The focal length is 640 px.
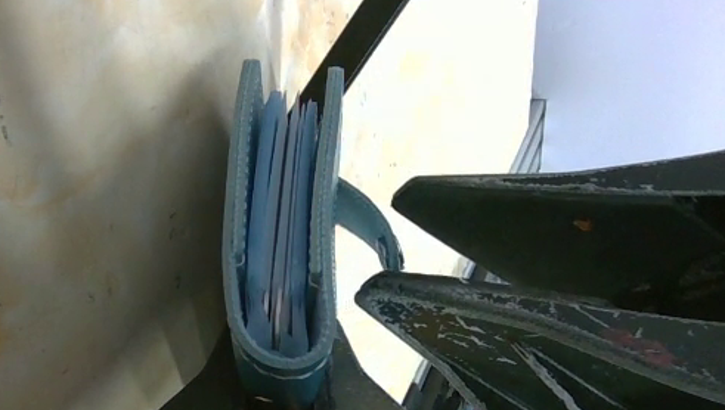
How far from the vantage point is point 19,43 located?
0.095 meters

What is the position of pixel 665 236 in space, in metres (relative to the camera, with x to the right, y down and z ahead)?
(0.069, 0.008, 0.155)

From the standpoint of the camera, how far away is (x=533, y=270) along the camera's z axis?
175 mm

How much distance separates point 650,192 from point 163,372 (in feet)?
0.383

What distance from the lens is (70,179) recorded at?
0.351ft

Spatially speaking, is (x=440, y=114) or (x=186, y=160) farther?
(x=440, y=114)

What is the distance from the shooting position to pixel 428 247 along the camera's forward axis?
0.334 metres

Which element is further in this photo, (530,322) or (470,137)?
(470,137)

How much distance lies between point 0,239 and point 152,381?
5.5 centimetres

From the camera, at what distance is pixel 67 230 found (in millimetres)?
108

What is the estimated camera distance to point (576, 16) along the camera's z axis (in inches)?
23.42

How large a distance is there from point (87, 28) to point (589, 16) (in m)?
0.558

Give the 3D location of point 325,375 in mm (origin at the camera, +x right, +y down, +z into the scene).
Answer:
(-6, 27, 100)

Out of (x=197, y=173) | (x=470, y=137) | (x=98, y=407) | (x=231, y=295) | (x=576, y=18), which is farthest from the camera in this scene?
(x=576, y=18)

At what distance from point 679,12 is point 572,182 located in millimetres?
481

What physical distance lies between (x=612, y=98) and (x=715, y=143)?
0.315 feet

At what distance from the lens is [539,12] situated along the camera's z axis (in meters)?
0.606

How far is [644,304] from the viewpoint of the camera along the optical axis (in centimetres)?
17.0

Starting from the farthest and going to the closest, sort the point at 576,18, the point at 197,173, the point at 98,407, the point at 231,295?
the point at 576,18
the point at 197,173
the point at 98,407
the point at 231,295

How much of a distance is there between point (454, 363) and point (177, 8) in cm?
10.2

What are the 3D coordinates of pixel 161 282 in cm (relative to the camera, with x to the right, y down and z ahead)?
(-4.4, 1.7, 13.5)

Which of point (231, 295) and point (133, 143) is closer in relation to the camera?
point (231, 295)

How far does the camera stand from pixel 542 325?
0.133 meters
